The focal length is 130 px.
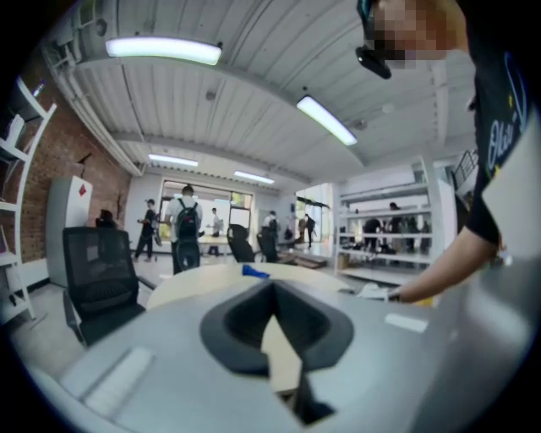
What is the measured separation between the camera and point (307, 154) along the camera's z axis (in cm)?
292.4

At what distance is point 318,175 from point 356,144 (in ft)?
5.996

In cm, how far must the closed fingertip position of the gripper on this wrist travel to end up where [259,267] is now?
96.5

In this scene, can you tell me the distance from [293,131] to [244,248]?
2303 millimetres

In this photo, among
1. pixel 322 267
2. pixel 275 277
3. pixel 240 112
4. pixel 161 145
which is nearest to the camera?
pixel 275 277

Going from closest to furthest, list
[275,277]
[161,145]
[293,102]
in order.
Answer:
1. [275,277]
2. [293,102]
3. [161,145]

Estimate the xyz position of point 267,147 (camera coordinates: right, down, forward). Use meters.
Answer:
(-0.115, -1.600, 2.762)

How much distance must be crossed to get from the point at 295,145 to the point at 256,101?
1.312 m

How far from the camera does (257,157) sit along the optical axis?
10.549 feet

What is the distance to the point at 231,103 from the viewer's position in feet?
5.128

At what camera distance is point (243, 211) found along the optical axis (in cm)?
498.9

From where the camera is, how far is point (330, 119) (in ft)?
4.600

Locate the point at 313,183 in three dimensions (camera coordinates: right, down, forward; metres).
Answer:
(1.423, -1.128, 4.279)

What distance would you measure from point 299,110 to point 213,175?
3.848m

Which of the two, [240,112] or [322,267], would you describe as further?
[322,267]

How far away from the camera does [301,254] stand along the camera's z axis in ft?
14.784

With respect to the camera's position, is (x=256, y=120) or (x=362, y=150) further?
(x=362, y=150)

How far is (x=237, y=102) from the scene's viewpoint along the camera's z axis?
155.9cm

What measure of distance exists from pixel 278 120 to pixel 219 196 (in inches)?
139.02

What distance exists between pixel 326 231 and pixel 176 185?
632.3 cm

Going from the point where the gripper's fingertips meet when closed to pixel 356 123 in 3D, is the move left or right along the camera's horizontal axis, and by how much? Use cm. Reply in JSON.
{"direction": "right", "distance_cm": 120.3}

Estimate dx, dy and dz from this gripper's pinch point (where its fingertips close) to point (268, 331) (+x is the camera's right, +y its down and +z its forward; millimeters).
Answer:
(-21, 302, 202)

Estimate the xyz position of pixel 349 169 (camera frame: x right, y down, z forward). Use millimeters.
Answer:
(2213, -1341, 3229)

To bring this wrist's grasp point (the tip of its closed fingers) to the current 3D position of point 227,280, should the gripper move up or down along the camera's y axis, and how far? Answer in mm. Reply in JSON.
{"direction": "down", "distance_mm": 328}

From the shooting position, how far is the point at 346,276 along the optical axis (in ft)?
8.495

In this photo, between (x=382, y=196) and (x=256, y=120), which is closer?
(x=256, y=120)

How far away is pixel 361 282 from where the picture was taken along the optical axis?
2137 millimetres
